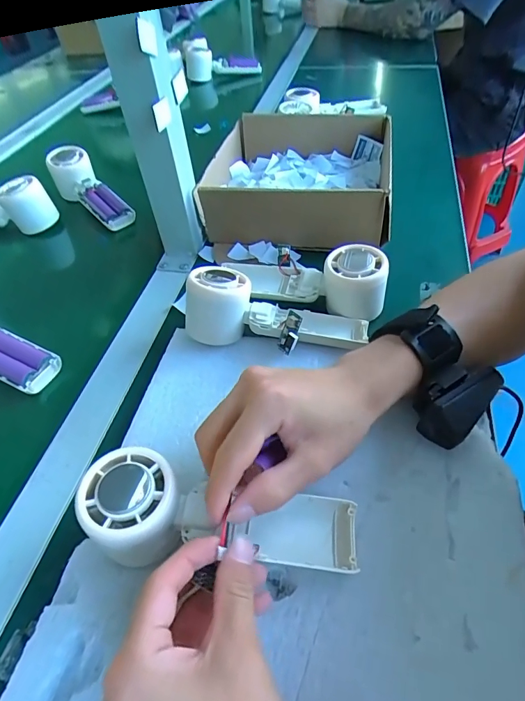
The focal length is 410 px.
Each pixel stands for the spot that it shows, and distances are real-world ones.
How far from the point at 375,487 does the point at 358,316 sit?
6.27 inches

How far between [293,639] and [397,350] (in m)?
0.186

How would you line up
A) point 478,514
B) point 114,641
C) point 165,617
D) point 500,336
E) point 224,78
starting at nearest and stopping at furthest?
point 165,617 → point 114,641 → point 478,514 → point 500,336 → point 224,78

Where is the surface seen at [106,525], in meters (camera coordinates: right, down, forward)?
(-0.085, 0.095, 0.226)

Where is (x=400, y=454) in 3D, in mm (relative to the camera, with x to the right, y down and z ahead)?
(100, 75, 301)

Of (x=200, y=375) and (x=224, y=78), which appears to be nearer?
(x=200, y=375)

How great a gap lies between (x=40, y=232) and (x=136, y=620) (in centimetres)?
52.7

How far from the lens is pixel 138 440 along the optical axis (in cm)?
31.9

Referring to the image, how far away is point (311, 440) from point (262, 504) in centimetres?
4.3

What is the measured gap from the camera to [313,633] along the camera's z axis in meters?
0.234

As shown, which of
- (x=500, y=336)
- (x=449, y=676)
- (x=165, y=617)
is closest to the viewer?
(x=165, y=617)

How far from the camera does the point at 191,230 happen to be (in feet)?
1.534

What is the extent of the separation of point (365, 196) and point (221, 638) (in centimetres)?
38.5

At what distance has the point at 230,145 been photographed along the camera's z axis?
1.805 feet

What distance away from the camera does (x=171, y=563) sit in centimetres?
20.6

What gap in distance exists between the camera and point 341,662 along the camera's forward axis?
0.224 m

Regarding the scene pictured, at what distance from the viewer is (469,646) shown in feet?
0.733

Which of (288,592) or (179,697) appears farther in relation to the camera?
(288,592)

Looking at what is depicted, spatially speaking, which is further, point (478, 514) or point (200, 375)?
point (200, 375)

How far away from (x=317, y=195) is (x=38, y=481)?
360mm

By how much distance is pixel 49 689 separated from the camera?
0.225 metres

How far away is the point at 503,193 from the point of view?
172.7 cm

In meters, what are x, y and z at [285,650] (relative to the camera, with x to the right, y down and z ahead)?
(0.012, 0.164, 0.227)
